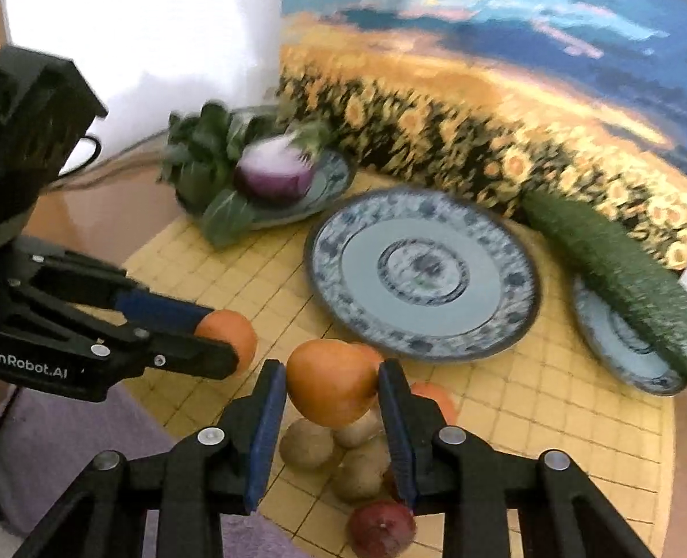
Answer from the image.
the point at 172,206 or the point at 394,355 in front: The point at 394,355.
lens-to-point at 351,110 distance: 34.2 cm.
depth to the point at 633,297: 19.2 cm.
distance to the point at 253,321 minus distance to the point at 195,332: 5.2 cm.
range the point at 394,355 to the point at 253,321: 9.3 cm.
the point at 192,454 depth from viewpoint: 6.8 cm.
